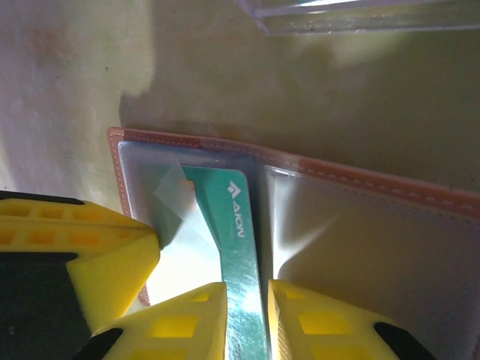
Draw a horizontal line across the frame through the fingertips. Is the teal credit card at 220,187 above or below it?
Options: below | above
above
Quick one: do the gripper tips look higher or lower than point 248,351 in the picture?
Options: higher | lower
higher
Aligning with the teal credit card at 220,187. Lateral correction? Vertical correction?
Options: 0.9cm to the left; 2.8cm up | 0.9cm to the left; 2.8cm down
0.9cm to the left; 2.8cm up
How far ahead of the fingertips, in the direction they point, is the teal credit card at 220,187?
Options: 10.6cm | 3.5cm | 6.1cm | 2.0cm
2.0cm
